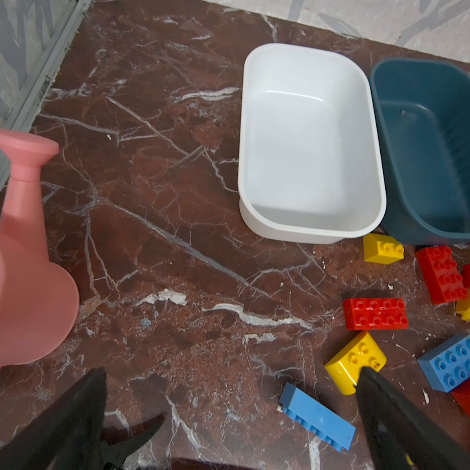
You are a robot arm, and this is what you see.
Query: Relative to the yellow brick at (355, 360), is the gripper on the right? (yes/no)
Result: no
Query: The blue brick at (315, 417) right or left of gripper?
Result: right
